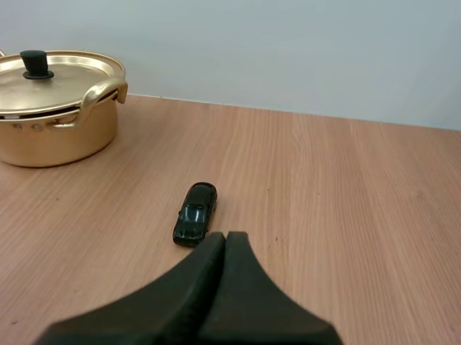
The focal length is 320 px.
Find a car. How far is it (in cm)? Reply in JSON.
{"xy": [195, 214], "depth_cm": 27.6}
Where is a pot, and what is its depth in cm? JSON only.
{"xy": [52, 115], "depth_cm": 29.2}
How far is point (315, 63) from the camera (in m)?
0.44
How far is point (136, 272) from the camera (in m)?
0.24
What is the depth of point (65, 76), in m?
0.35
